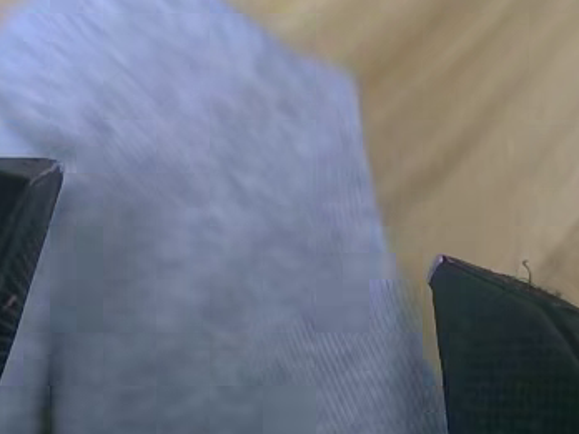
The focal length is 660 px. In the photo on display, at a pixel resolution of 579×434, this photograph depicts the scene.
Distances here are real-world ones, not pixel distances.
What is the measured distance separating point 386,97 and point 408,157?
1.8 cm

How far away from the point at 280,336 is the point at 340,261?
0.071 ft

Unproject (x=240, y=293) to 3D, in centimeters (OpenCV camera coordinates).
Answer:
(-0.9, 1.4, 11.8)

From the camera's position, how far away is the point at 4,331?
0.074 meters

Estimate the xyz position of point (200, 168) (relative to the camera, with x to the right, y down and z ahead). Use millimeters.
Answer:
(-18, -10, 131)

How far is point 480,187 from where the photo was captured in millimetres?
164

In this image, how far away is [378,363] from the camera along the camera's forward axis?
0.385 ft

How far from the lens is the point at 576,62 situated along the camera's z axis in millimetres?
188

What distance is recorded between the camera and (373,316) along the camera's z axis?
0.407 feet

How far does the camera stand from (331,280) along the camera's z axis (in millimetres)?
126

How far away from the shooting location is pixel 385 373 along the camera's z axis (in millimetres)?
116

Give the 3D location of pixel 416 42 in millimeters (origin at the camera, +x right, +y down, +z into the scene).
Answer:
(34, -47, 181)

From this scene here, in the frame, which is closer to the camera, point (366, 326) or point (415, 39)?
point (366, 326)

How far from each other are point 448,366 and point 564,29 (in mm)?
131

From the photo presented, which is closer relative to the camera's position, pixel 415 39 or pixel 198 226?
pixel 198 226

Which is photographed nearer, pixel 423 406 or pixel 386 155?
pixel 423 406

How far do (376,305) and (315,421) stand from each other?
0.027 m

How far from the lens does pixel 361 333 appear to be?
120 millimetres

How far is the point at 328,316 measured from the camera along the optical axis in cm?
12.1

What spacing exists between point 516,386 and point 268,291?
48mm
